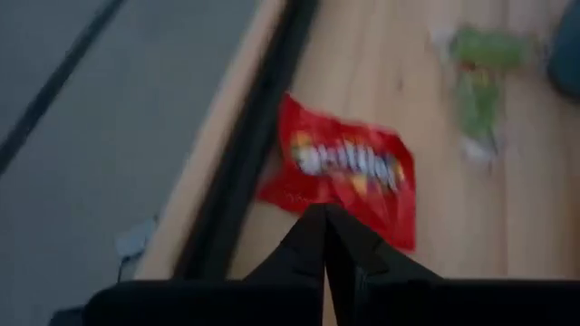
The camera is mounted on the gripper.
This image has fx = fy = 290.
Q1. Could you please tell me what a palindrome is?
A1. A palindrome is a word or phrase that reads the same forwards and backwards, such as "level".

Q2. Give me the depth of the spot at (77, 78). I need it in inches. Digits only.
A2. 43.5

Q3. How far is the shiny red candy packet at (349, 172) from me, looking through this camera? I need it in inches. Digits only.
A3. 5.6

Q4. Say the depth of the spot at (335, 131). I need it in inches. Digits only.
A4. 5.9

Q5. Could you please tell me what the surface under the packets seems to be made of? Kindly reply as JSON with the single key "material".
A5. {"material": "wood"}

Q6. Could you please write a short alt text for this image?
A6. A dark gripper reaches towards a bright packet on a pale tabletop in a blurry photo.

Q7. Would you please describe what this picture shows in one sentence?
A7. A blurry view from above shows a shiny red packet with pale lettering on a light wooden surface, with small green-and-clear wrapped items nearby and a dark gripper at the bottom edge.

